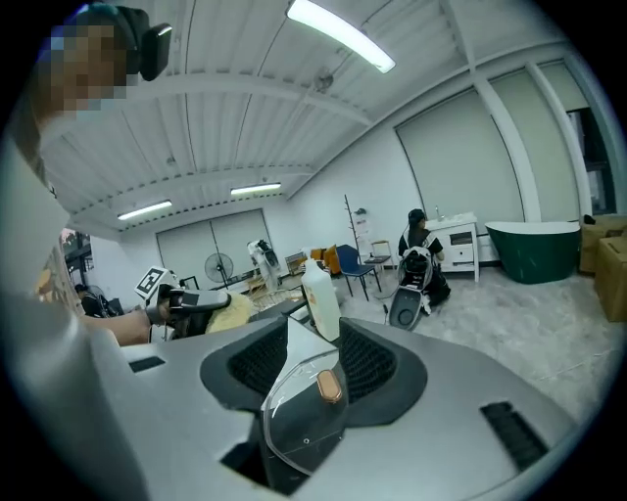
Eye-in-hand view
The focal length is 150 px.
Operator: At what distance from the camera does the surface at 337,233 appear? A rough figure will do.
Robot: Around 12 feet.
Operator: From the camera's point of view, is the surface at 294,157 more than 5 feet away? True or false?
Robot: True.
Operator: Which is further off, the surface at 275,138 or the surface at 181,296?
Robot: The surface at 275,138 is further.
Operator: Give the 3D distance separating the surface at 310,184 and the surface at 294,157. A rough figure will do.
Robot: It's about 4 feet.
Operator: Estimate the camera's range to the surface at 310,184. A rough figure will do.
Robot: It's roughly 13 feet from the lens.
